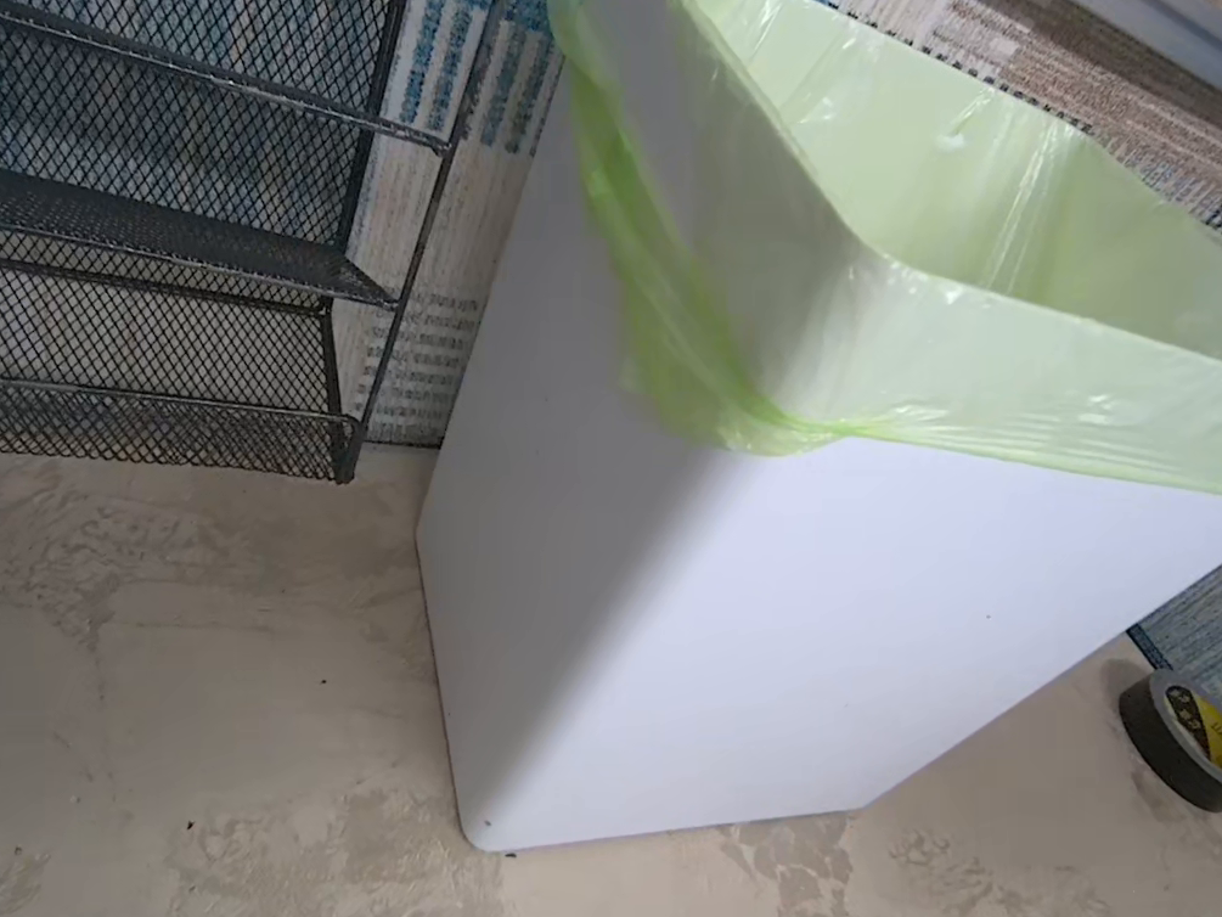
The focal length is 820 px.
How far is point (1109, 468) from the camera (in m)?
0.252
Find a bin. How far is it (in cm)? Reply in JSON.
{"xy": [860, 436], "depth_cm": 21.0}
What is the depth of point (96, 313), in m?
0.424
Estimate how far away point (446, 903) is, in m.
0.371
